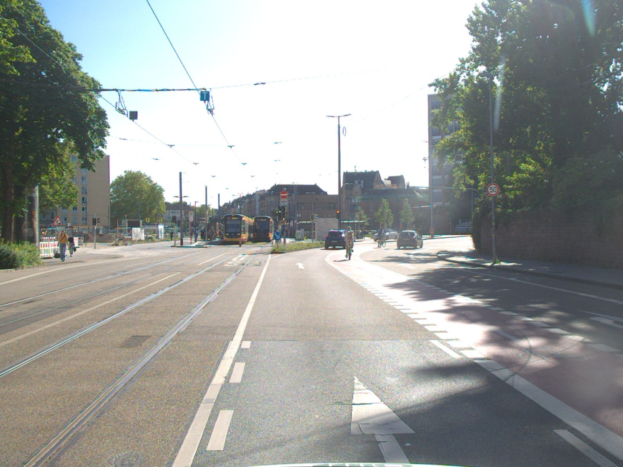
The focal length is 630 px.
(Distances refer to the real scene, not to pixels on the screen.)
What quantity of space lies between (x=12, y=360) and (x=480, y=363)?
5711 millimetres

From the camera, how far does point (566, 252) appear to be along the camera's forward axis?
2706 centimetres

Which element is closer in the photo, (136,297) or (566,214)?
(136,297)

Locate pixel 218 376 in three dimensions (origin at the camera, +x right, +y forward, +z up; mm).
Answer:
(-1002, 6829, -1474)

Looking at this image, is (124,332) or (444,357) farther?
(124,332)

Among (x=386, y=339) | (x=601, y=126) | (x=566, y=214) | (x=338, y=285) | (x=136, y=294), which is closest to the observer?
(x=386, y=339)

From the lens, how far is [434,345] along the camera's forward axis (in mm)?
8574

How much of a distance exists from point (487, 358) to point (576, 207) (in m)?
20.3

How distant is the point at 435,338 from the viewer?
9.14 meters

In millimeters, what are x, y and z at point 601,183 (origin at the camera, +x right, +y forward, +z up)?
(11545, 24753, 1889)

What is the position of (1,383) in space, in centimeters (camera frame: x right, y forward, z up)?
(-326, 672, -150)

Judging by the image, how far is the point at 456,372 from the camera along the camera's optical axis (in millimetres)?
6933

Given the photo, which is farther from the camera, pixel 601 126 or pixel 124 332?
pixel 601 126

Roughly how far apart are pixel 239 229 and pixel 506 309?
6273 cm

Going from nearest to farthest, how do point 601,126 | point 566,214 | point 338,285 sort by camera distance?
point 338,285, point 566,214, point 601,126

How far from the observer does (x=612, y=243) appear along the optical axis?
915 inches

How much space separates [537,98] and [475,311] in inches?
1168

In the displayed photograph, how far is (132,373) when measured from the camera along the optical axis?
7185 millimetres

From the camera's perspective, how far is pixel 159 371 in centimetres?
705

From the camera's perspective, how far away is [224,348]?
28.0ft

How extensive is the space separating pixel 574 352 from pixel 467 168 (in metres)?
45.6

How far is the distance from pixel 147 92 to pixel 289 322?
44.8ft

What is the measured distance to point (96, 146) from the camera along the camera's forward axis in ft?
112
